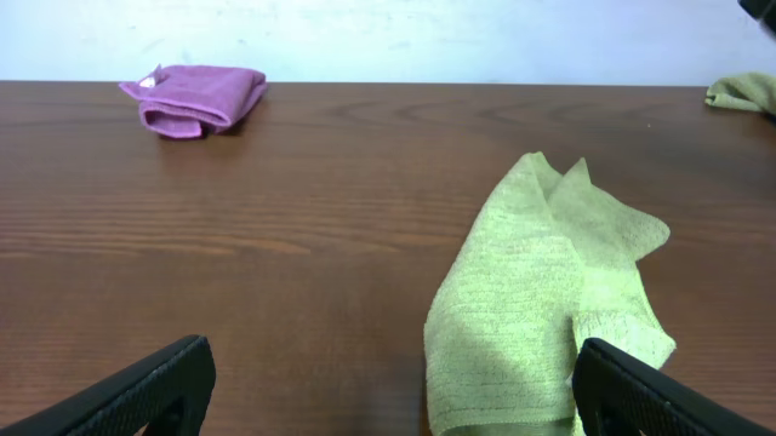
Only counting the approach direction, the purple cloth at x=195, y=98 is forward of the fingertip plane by 14.9 inches.
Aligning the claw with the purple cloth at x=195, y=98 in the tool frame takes 8.6 inches to the left and 0.0 inches up.
